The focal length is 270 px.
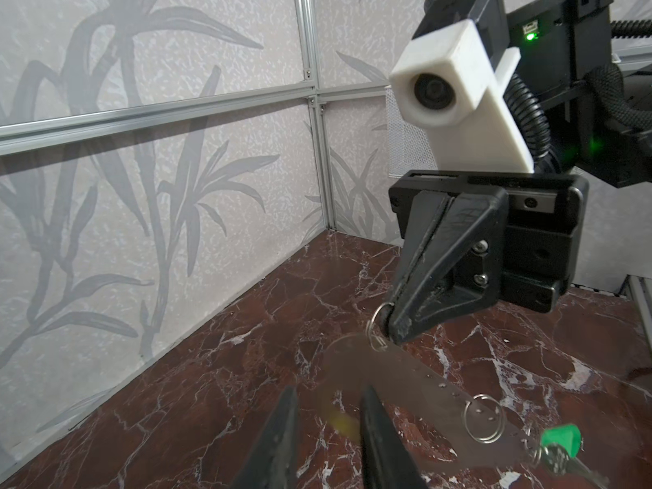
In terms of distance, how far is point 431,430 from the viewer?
363mm

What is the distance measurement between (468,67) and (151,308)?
2.023 ft

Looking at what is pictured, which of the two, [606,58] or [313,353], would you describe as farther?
[313,353]

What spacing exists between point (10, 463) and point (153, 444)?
0.207 metres

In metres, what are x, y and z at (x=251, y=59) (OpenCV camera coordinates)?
(-0.166, -0.387, 0.615)

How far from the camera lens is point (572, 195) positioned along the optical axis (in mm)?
126

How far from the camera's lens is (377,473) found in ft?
0.202

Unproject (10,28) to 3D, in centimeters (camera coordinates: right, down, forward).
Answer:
(-39.3, -25.2, 34.5)

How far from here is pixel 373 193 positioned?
32.18 inches

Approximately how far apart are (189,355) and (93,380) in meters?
0.155

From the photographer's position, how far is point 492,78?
11.5 cm

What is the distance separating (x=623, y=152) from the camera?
16.9 centimetres

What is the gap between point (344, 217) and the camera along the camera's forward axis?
920 millimetres

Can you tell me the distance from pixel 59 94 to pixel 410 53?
0.508 metres

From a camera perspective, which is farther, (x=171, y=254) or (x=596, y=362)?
(x=171, y=254)

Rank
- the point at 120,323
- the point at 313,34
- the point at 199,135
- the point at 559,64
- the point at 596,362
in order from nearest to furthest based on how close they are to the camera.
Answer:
the point at 559,64, the point at 596,362, the point at 120,323, the point at 199,135, the point at 313,34

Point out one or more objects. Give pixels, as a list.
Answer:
- green key (561, 439)

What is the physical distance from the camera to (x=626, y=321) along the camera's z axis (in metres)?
0.458
